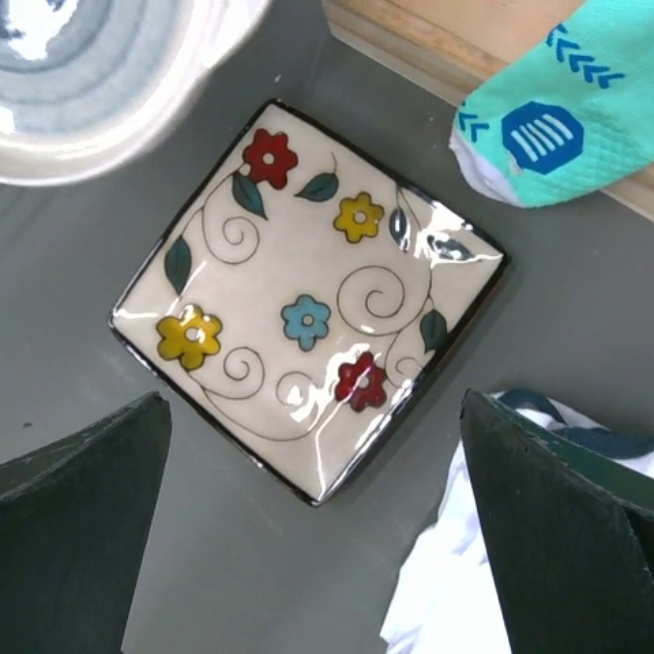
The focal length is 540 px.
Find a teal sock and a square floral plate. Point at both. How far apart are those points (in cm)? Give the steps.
Teal sock: at (635, 78), depth ≈ 24.3 cm
Square floral plate: at (303, 299), depth ≈ 37.1 cm
Offset across the image ≈ 18.5 cm
Depth offset = 37.1 - 24.3 = 12.8 cm
Total distance = sqrt(offset across the image^2 + depth offset^2) = sqrt(18.5^2 + 12.8^2) = 22.5 cm
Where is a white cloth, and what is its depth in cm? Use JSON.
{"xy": [444, 609], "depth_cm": 31.4}
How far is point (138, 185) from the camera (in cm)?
42.0
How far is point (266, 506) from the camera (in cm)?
37.2
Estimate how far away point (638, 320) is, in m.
0.34
